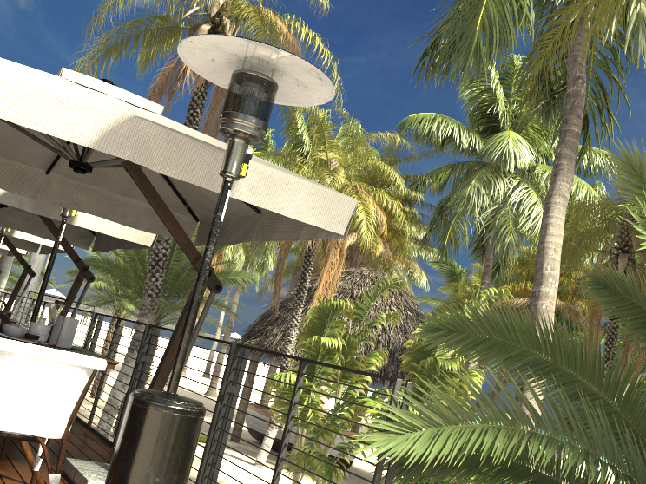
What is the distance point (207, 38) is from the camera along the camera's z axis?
3149 mm

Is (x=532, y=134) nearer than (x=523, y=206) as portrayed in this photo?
No

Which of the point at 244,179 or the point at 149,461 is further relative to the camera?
the point at 244,179

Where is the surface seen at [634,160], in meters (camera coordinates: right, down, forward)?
(1.76, -0.46, 4.25)

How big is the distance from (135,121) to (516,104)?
27363 mm

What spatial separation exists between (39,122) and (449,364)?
7696 millimetres

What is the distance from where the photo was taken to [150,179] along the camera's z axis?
5640mm

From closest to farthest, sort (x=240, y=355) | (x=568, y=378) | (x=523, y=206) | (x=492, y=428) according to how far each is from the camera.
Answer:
(x=492, y=428) < (x=568, y=378) < (x=240, y=355) < (x=523, y=206)

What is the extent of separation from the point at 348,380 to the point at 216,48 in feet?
37.4

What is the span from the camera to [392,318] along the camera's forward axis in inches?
589

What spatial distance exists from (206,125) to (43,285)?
38.9 ft

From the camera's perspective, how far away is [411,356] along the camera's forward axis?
11.1 meters

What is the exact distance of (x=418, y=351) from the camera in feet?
36.2

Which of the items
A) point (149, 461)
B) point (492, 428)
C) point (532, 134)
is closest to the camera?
point (149, 461)

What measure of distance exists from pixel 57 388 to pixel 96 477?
1.23 meters

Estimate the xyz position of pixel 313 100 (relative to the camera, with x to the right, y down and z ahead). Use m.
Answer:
(-0.04, -0.66, 3.55)

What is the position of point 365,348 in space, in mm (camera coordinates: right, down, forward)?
(1177, 2956, 21406)

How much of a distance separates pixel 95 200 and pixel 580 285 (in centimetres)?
365

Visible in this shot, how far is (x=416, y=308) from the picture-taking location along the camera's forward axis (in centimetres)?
2358

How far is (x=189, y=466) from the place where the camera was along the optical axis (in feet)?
10.1

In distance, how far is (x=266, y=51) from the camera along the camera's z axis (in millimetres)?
3161

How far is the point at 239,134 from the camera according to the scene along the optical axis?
3247 mm

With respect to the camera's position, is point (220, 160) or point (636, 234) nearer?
point (220, 160)
